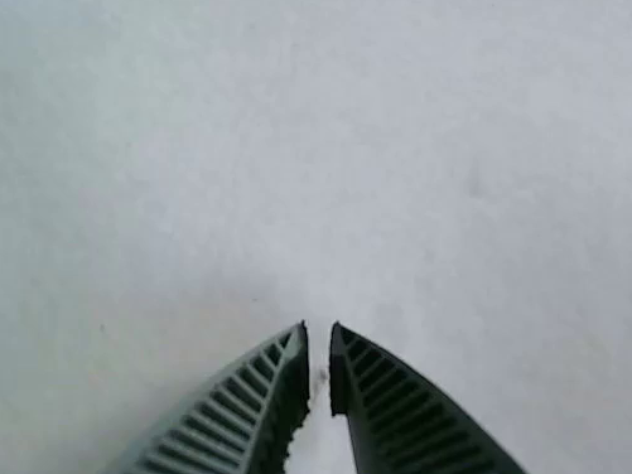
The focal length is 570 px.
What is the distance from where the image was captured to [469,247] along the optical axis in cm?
17.2

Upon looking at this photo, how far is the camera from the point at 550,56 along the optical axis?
199 millimetres

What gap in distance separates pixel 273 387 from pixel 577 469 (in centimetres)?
9.6

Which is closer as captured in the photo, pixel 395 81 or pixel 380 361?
pixel 380 361

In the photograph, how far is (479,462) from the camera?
84mm

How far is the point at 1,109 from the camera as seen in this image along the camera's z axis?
0.589 ft

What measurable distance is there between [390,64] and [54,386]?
0.14 meters

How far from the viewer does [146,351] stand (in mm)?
156

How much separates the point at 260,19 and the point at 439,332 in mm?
121

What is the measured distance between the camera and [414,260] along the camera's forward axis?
0.17 metres

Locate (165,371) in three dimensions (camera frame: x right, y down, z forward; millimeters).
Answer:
(-40, 36, 154)

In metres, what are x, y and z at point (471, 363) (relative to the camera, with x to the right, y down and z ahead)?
(0.044, 0.036, 0.159)

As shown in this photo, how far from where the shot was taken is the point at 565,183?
181 millimetres

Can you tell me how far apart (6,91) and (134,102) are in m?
0.04

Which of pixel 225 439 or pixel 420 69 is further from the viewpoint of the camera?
pixel 420 69

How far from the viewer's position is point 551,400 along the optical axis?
0.513 feet

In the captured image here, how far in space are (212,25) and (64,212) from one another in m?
0.08

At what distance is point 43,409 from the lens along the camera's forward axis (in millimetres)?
149

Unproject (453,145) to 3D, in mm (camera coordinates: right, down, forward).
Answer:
(45, -30, 184)

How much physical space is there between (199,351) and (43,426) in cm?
4.2
